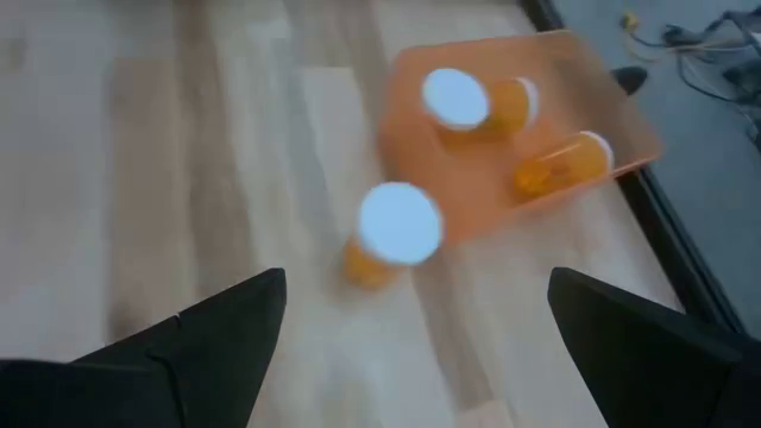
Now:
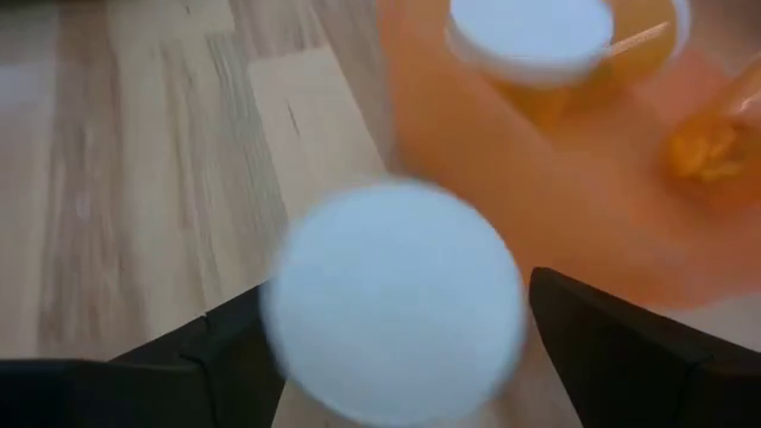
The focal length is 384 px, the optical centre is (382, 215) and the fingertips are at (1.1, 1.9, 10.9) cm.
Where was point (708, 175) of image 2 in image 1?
[529, 190]
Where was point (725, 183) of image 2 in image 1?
[535, 195]
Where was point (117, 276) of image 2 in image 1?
[230, 181]
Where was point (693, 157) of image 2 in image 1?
[524, 179]
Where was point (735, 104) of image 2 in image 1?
[543, 156]
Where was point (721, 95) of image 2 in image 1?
[544, 151]
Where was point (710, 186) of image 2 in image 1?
[529, 195]
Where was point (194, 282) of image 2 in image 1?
[273, 192]
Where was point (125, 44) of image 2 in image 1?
[221, 37]
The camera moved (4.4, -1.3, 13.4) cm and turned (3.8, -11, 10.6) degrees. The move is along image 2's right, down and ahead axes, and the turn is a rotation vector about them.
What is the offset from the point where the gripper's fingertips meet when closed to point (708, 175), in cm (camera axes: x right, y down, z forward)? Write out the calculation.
Match in image 1: (529, 190)
Lens distortion: small
Corrected for the turn = (529, 190) rotated by (-3.8, 11, -10.6) degrees = (614, 178)
Parallax in x = 614 − 708 = -94 px
Pixels from centre = 614 − 382 = 232 px
Depth = (focal length × move right − pixels from centre × move ahead) ÷ parallax = (384 × 4.4 − 232 × 13.4) ÷ (-94) = (1689.6 − 3108.8) ÷ (-94) = -1419.2 ÷ (-94) = 15.1 cm
Right of the camera ≈ 13.0 cm
Down from the camera ≈ -1.6 cm
From the fingertips = (right, down, depth) − fingertips = (13.0, -1.6, 15.1) − (1.1, 1.9, 10.9) = (11.9, -3.5, 4.2) cm
If I closed now, would that point be between the fingertips? no
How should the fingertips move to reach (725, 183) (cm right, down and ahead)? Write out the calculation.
Match in image 1: (535, 195)
Lens distortion: small
Corrected for the turn = (535, 195) rotated by (-3.8, 11, -10.6) degrees = (623, 182)
Parallax in x = 623 − 725 = -102 px
Pixels from centre = 623 − 382 = 241 px
Depth = (focal length × move right − pixels from centre × move ahead) ÷ parallax = (384 × 4.4 − 241 × 13.4) ÷ (-102) = (1689.6 − 3229.4) ÷ (-102) = -1539.8 ÷ (-102) = 15.1 cm
Right of the camera ≈ 13.7 cm
Down from the camera ≈ -1.3 cm
From the fingertips = (right, down, depth) − fingertips = (13.7, -1.3, 15.1) − (1.1, 1.9, 10.9) = (12.6, -3.2, 4.2) cm
If I closed now, would that point be between the fingertips? no
